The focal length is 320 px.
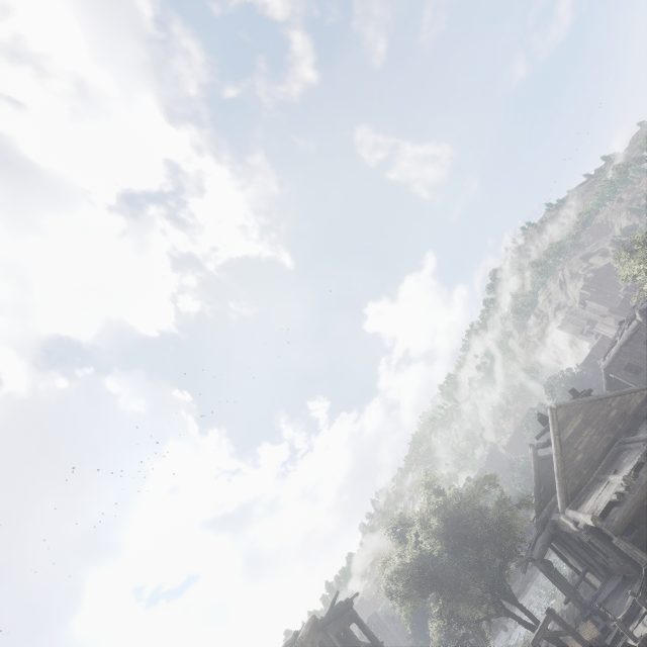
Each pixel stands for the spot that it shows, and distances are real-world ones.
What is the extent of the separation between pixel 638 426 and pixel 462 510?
13836 millimetres

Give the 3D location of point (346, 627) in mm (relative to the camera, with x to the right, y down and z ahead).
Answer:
(1225, 16360, 17422)

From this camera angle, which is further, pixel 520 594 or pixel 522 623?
pixel 520 594

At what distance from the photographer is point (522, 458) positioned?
2330 inches

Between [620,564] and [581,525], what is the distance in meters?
2.59

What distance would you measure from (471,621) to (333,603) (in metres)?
12.8

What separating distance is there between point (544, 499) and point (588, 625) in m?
9.09

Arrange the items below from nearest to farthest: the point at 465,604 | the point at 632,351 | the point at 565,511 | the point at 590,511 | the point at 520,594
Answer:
the point at 590,511, the point at 565,511, the point at 465,604, the point at 632,351, the point at 520,594

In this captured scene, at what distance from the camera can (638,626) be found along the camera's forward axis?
1208 centimetres

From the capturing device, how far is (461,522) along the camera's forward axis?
23.7 m

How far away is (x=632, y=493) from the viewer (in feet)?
43.5

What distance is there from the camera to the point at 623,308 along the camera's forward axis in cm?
6231

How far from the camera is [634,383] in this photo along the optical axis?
24109mm

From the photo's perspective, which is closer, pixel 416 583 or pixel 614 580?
pixel 614 580

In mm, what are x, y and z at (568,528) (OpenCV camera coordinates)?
(12445, 10392, 16422)

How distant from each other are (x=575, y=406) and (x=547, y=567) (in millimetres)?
9112

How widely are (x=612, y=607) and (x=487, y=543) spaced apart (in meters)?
9.51

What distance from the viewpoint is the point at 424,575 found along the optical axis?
2239 cm

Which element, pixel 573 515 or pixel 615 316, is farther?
pixel 615 316

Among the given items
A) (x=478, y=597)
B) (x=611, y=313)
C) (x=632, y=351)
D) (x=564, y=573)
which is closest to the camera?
(x=478, y=597)

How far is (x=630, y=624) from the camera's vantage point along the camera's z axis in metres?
12.6

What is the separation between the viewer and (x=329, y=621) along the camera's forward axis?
16.5 metres

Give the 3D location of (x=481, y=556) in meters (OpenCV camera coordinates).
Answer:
(12.38, 18.23, 25.31)
